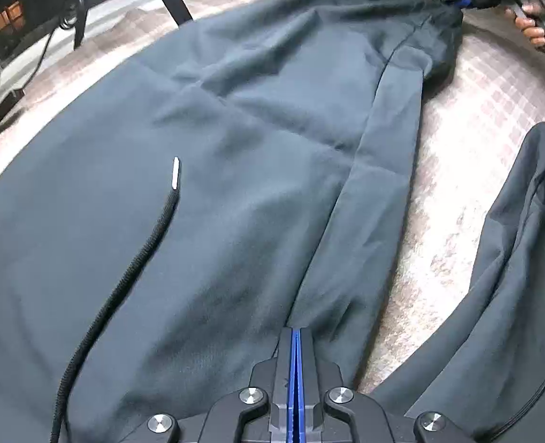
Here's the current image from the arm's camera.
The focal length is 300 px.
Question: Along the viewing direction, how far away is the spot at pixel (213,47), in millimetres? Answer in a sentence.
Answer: The depth of the spot at pixel (213,47) is 233mm.

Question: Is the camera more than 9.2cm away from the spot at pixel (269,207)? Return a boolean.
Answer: True

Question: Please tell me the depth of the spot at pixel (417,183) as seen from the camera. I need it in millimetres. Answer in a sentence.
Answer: Relative to the camera, the spot at pixel (417,183) sits at a depth of 183mm.

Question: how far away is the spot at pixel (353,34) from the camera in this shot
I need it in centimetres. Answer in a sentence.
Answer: The z-distance from the camera to the spot at pixel (353,34) is 26.2cm.

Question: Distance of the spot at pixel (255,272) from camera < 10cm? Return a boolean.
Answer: False

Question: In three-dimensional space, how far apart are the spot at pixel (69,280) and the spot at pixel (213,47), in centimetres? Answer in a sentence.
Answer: The direct distance between the spot at pixel (69,280) and the spot at pixel (213,47) works out to 22.2cm.

